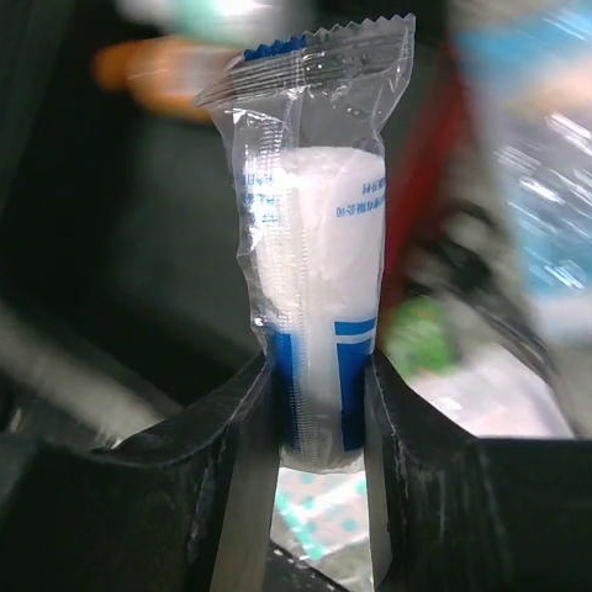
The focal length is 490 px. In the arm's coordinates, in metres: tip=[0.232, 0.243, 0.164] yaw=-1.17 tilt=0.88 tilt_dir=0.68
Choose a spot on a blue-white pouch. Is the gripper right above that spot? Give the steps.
Blue-white pouch: at (574, 80)
Where the gripper would land: (409, 316)
Gap right in the picture ≈ 0.087 m
Gap up in the picture ≈ 0.127 m
Picture right, in the arm's axes = (cos(yaw), sin(yaw)) = (cos(-1.17), sin(-1.17)) = (0.390, -0.921)
Picture up, in the arm's axes = (-sin(yaw), cos(yaw)) = (0.921, 0.390)
Move = gap right · picture right + gap up · picture up = 0.087 · (0.390, -0.921) + 0.127 · (0.921, 0.390) = (0.151, -0.031) m
Goal = tip + move = (0.232, 0.243) + (0.151, -0.031) = (0.383, 0.212) m
Length of the move = √(0.151² + (-0.031)²) = 0.154 m
Lined up (within 0.02 m)? 0.154 ≥ 0.02, so no
